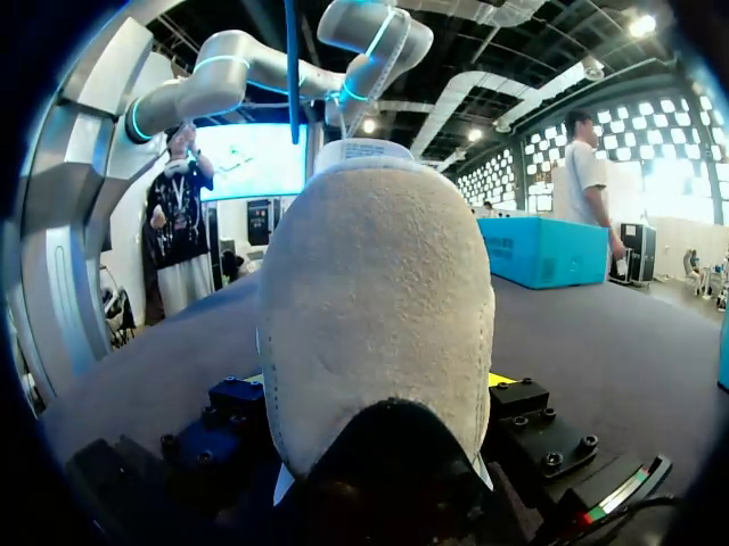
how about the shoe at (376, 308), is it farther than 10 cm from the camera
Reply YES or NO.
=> NO.
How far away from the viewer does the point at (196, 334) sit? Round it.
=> 22 cm.
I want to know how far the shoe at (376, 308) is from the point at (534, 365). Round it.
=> 18 cm.
